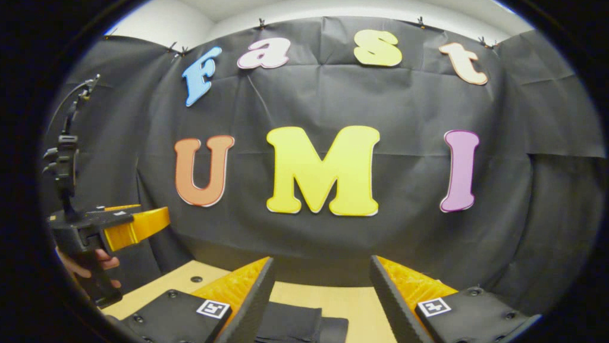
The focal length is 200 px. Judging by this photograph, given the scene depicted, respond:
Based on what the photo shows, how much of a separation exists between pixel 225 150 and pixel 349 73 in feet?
1.71

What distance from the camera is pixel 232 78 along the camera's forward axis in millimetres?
638

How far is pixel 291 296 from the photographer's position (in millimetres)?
528

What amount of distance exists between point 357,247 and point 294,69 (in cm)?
71.0

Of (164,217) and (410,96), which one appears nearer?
(410,96)

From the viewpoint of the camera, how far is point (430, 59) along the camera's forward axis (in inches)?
20.31

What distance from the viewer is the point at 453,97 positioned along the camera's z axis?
1.601 ft

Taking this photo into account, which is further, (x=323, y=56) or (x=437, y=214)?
(x=323, y=56)

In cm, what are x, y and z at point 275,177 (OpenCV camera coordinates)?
(-8.8, 1.9, 57.2)

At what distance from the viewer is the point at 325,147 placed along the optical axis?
550 millimetres

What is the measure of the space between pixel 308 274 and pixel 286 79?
771 mm

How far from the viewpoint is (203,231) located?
63.2cm

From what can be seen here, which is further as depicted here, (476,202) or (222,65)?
(222,65)

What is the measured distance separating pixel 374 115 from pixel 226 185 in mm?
548

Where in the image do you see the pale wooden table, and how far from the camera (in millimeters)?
(355, 320), 380 millimeters

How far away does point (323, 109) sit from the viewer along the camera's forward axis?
56.3 cm

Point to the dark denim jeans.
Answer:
(301, 330)

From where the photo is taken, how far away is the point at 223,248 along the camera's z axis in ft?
2.02

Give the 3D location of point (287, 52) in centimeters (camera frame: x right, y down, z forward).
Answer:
(-7.9, -52.7, 60.8)
